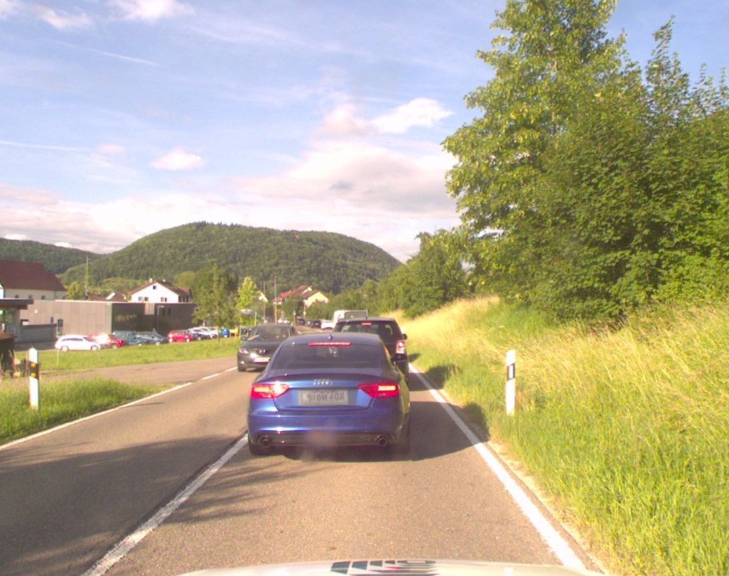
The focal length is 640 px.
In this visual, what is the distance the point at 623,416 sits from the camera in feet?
26.9

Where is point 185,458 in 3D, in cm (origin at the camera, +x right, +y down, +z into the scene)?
(-197, 186, 708)

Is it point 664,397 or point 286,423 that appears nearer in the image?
point 286,423

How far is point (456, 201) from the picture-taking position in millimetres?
25865

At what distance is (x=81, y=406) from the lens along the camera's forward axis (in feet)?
35.3

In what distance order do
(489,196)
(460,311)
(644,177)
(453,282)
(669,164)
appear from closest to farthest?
(669,164) < (644,177) < (489,196) < (460,311) < (453,282)

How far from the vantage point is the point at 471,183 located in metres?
24.5

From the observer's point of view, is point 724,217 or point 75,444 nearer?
point 75,444

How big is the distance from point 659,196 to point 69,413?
14.0m

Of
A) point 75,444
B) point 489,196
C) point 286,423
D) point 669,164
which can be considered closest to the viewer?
point 286,423

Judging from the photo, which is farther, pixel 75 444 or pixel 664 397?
pixel 75 444

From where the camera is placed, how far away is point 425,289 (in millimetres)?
56671

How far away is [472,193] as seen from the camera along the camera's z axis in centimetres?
2475

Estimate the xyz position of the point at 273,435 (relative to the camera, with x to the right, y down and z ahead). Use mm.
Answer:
(-900, 1467, 6404)

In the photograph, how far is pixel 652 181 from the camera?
16.5m

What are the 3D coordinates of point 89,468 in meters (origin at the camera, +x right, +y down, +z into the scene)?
(-2.84, 1.86, 6.65)

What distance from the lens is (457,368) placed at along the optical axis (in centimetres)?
1611

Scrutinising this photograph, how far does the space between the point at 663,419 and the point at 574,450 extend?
1.70 m

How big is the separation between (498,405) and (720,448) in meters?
5.17

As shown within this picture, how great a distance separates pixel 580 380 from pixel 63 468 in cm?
741

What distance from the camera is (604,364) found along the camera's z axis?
977cm

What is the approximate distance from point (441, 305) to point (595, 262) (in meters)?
40.9

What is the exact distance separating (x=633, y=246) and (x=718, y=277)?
293 cm
